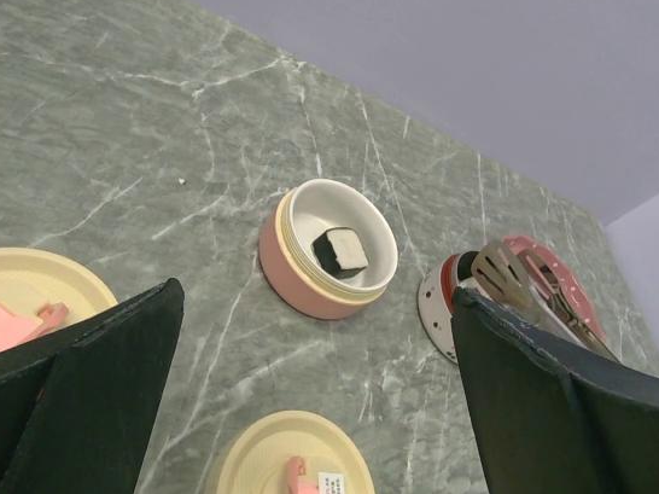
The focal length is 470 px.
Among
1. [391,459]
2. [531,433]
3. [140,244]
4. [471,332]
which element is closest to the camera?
[531,433]

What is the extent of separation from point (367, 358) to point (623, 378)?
342mm

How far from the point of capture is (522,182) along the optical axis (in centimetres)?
79.7

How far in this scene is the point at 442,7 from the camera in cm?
57.3

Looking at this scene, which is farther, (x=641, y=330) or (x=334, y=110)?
(x=641, y=330)

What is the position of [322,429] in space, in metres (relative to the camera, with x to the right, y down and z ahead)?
(-0.005, 0.128, 0.333)

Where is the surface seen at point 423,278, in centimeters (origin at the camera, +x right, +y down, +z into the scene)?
(10.1, 3.4, 51.2)

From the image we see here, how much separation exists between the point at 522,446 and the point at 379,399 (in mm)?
315

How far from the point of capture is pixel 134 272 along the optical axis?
0.335 meters

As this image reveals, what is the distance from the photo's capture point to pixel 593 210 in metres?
0.907

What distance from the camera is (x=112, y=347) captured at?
0.106 meters

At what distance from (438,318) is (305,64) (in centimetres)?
37.0

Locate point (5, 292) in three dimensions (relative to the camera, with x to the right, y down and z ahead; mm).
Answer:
(-185, 26, 270)

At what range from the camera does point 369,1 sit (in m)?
0.562

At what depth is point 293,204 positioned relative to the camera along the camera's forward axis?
1.242 ft

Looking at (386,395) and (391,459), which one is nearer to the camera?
(391,459)

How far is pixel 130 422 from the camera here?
11.6 cm

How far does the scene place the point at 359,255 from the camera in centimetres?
41.9

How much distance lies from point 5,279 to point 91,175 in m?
0.110

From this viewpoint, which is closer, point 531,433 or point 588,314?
point 531,433

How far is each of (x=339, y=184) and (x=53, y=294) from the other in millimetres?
236

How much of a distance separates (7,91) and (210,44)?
228 mm

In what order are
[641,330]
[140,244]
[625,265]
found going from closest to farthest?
[140,244]
[641,330]
[625,265]
